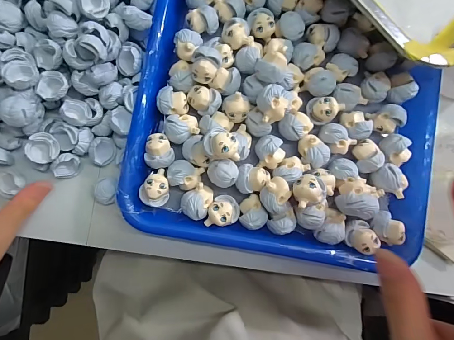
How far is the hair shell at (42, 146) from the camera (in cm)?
23.7
